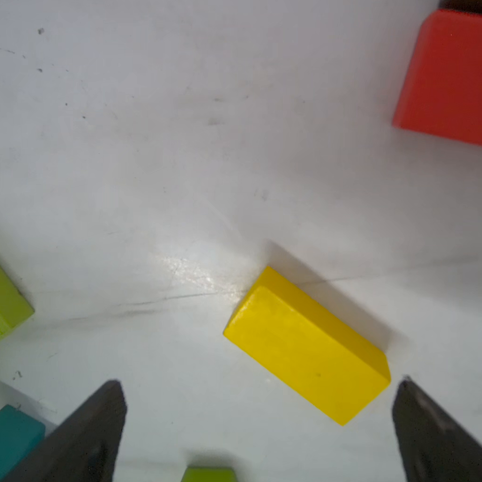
Prompt: Viewing this photo the right way up, on which side of the teal cube near (7,437) does the yellow block near (329,363) appear: right or left?
Response: right

Prompt: Compared with the yellow block near (329,363), which side edge of the frame is the teal cube near (7,437) closer to, right or left?
Response: left

